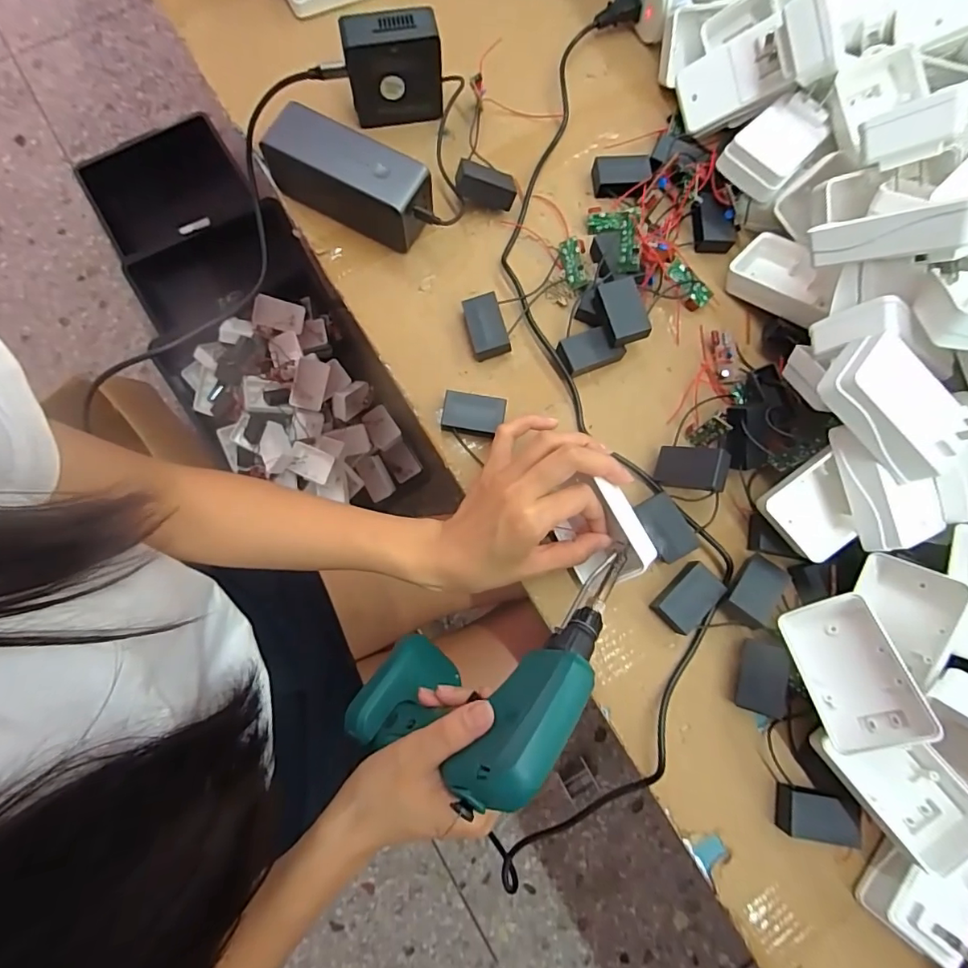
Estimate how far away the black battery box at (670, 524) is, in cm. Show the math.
Opposite edges: (651, 495), (683, 558)
Real span ≈ 5.4 cm
Apparent span = √((683 − 651)² + (558 − 495)²) = 71 px
Focal length ≈ 500 px
Distance from the camera = focal length × real span / apparent span = 500 × 5.4 / 71 = 38.0 cm
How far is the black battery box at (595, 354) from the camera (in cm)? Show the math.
Opposite edges: (568, 371), (624, 347)
Real span ≈ 5.1 cm
Apparent span = √((624 − 568)² + (371 − 347)²) = 61 px
Distance from the camera = focal length × real span / apparent span = 500 × 5.1 / 61 = 41.8 cm
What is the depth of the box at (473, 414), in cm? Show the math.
Opposite edges: (441, 410), (504, 420)
Real span ≈ 5.1 cm
Apparent span = √((504 − 441)² + (420 − 410)²) = 64 px
Distance from the camera = focal length × real span / apparent span = 500 × 5.1 / 64 = 39.8 cm
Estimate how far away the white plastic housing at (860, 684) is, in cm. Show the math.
Opposite edges: (823, 600), (891, 747)
Real span ≈ 10.7 cm
Apparent span = √((891 − 823)² + (747 − 600)²) = 162 px
Distance from the camera = focal length × real span / apparent span = 500 × 10.7 / 162 = 33.0 cm
